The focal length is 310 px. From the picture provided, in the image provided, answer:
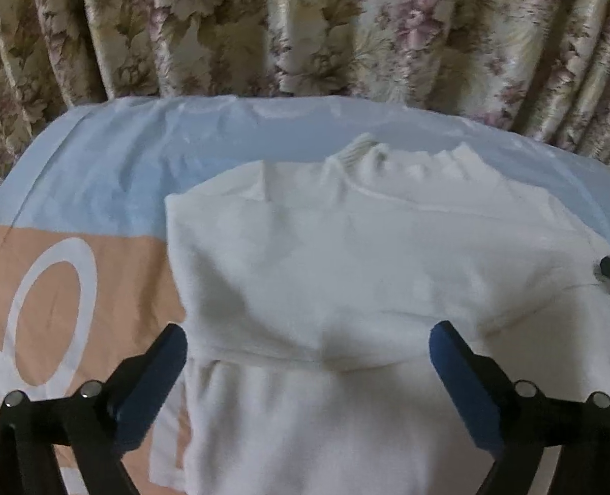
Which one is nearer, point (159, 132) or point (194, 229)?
point (194, 229)

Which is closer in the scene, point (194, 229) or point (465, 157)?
point (194, 229)

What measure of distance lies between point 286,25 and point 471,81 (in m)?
0.389

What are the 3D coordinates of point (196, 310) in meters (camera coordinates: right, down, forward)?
(-0.070, 0.041, 0.192)

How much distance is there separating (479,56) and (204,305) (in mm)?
648

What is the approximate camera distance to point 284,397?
6.59 inches

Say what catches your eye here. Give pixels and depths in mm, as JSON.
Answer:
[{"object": "floral curtain", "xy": [306, 3], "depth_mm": 411}, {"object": "bed cover", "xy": [67, 216], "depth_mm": 239}, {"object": "small white sweater", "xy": [347, 267], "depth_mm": 222}]

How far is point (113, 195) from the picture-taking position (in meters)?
0.256

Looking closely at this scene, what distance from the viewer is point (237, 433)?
15.1cm

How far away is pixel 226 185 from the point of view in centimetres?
25.5

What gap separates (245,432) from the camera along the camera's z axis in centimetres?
15.2

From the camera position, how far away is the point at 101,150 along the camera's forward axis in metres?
0.291

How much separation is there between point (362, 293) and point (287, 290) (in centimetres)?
5.1

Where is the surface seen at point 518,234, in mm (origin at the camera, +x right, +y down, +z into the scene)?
(207, -11, 252)

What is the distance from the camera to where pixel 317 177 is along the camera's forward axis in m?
0.272

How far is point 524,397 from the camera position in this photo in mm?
61

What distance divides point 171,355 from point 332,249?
15.5 centimetres

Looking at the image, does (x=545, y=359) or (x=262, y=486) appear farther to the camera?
(x=545, y=359)
